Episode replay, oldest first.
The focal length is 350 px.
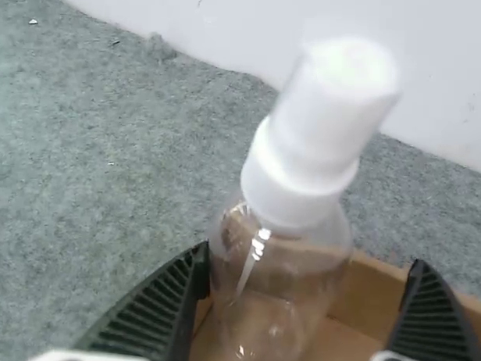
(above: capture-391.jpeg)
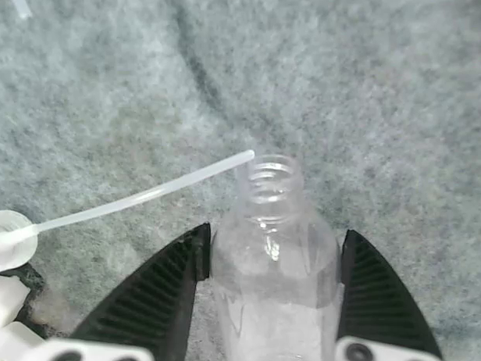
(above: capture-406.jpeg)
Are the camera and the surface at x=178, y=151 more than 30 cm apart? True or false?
false

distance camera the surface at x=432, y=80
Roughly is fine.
Judging by eye, the surface at x=432, y=80 is 10 cm from the camera.

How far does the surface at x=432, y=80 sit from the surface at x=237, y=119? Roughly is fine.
Measured point to point, the surface at x=237, y=119 and the surface at x=432, y=80 are 6 cm apart.

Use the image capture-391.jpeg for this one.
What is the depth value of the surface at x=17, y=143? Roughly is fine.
The camera depth at the surface at x=17, y=143 is 26 cm.

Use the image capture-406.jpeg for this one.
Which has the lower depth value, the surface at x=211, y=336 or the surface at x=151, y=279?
The nearer to the camera, of the surface at x=211, y=336 and the surface at x=151, y=279, is the surface at x=151, y=279.

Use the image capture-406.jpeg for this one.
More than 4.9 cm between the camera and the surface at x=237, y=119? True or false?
true

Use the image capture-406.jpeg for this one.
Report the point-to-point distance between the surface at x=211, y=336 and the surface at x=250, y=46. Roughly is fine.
The surface at x=211, y=336 and the surface at x=250, y=46 sit about 13 cm from each other.

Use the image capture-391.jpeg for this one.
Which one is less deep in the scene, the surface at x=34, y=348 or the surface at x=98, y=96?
From the camera's viewpoint, the closer of the surface at x=34, y=348 and the surface at x=98, y=96 is the surface at x=34, y=348.

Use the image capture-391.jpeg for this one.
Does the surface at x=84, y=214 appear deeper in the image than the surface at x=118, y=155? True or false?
false

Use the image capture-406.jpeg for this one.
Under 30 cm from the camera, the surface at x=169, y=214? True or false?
true

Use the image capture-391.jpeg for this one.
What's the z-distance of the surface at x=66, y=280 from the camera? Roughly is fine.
From the lens, the surface at x=66, y=280 is about 19 cm away.

